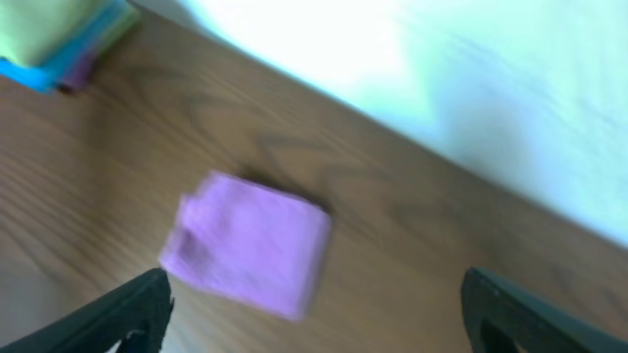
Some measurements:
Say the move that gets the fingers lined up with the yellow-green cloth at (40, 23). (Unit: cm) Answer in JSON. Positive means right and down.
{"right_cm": -29.9, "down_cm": -7.9}
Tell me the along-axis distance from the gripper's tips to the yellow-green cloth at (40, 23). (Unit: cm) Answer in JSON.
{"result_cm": 31.0}
